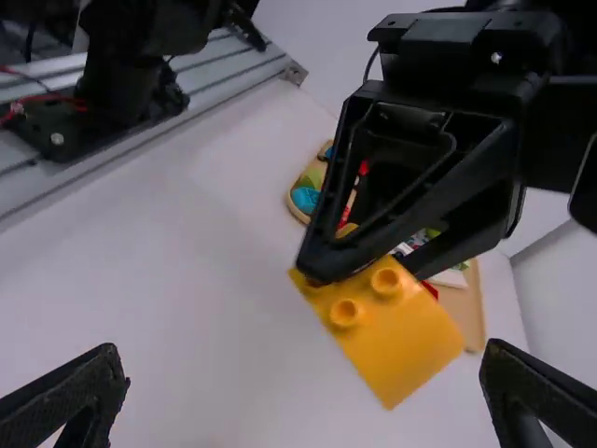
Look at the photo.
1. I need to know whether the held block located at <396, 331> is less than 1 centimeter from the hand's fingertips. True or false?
False.
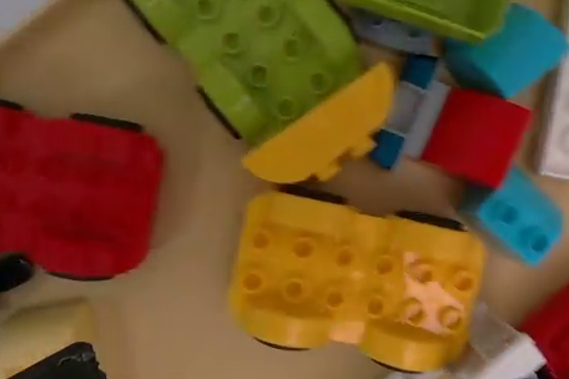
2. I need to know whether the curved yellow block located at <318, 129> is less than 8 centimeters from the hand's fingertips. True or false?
False.
